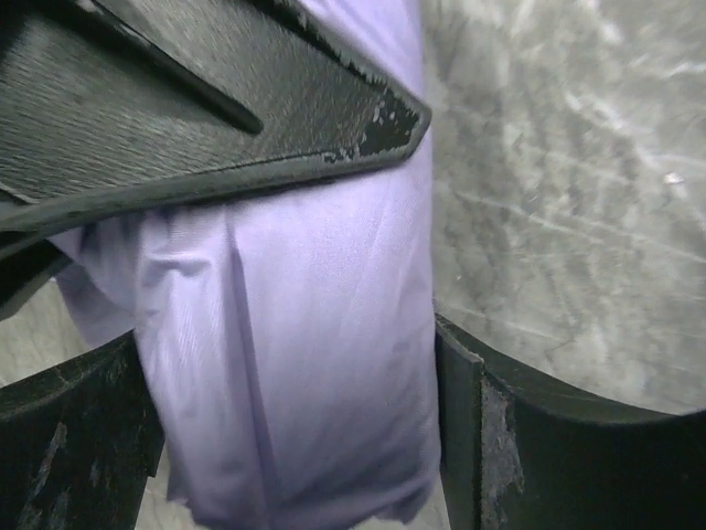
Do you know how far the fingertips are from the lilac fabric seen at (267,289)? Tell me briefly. Something like 2 inches.
